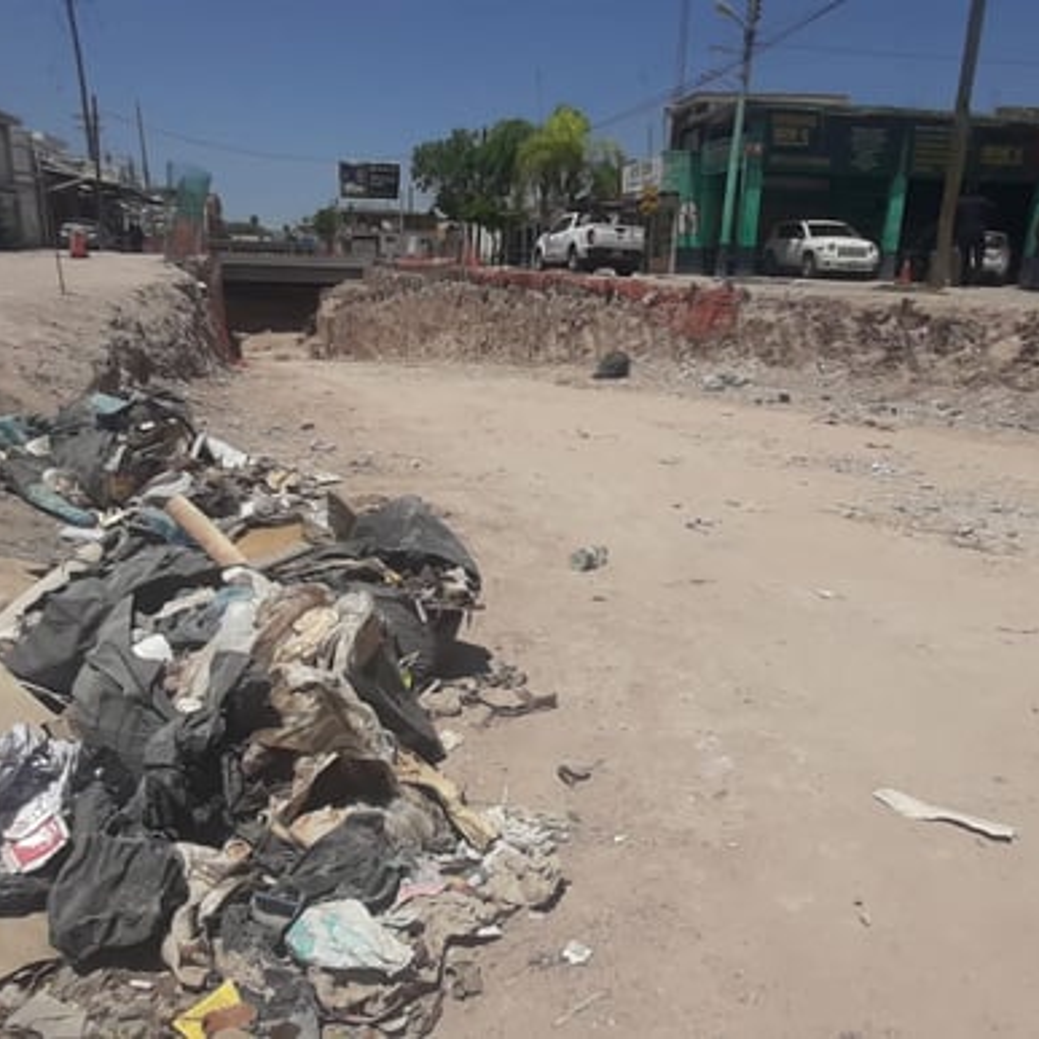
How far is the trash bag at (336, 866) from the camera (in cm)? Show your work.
Edges: (283, 876), (403, 875)
Real size ≈ 36.1 cm
Size in the image = √((403 - 283)² + (876 - 875)²) = 120 px
Focal length ≈ 1020 px
Distance from the camera = focal length × real size / size in the image = 1020 × 36.1 / 120 = 306.9 cm
